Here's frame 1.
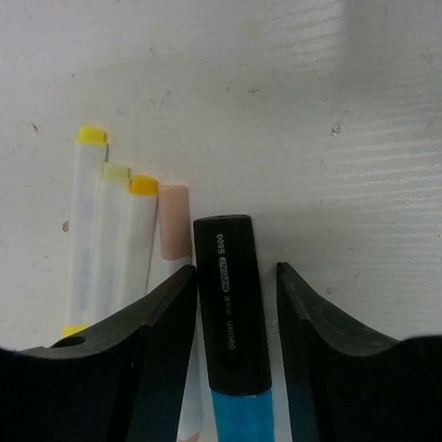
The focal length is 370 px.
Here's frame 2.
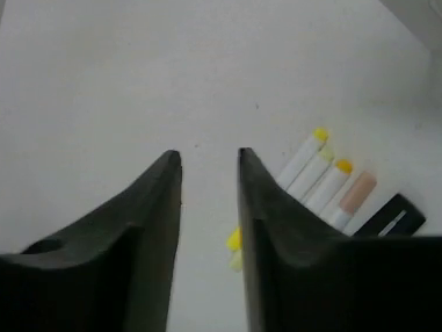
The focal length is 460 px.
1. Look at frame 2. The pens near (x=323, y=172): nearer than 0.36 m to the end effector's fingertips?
yes
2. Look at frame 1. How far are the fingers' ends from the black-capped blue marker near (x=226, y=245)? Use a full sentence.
Distance from the claw tips to the black-capped blue marker near (x=226, y=245) is estimated at 0.017 m.
